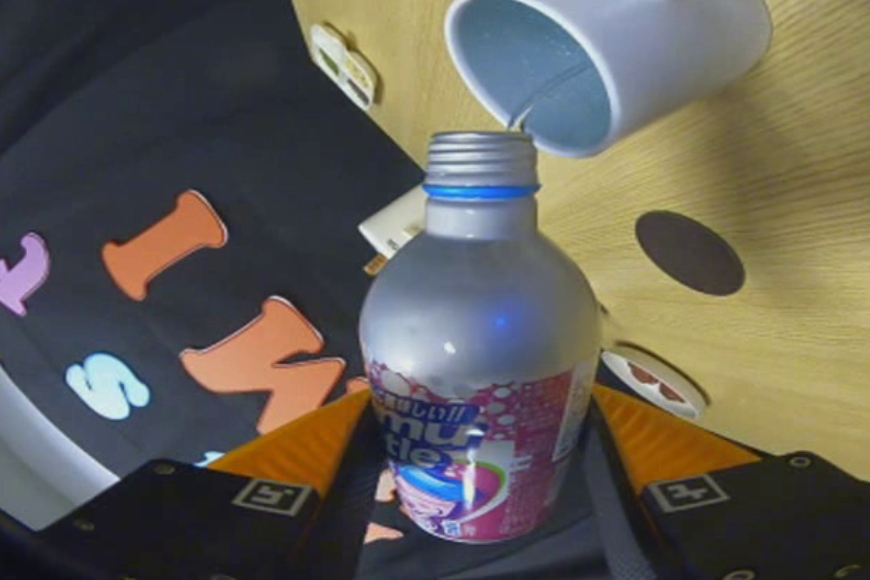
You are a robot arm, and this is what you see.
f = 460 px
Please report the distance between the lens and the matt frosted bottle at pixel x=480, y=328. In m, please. 0.093 metres.
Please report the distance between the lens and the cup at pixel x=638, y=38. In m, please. 0.109 metres.
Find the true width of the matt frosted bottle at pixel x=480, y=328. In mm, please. 58 millimetres.
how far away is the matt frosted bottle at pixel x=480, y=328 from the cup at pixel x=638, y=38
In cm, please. 9.5 centimetres.
